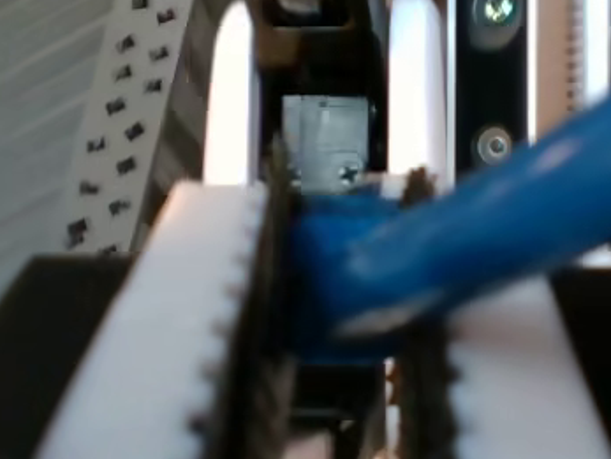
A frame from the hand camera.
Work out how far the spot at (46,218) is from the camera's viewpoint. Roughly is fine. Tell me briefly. The spot at (46,218) appears at a camera distance of 14 feet.
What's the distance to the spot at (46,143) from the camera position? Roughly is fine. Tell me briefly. The spot at (46,143) lies at roughly 15 feet from the camera.
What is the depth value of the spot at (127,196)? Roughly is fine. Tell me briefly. The distance between the lens and the spot at (127,196) is 14 feet.
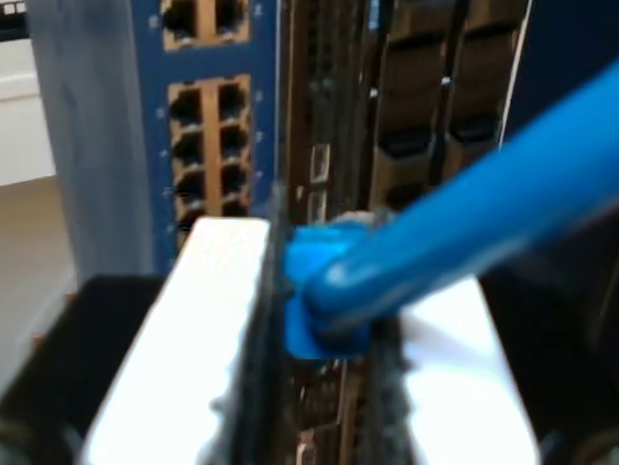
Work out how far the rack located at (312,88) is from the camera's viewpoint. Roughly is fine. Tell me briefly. The rack located at (312,88) appears at a camera distance of 1 foot.
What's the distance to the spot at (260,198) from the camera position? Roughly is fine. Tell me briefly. The spot at (260,198) lies at roughly 1 foot from the camera.
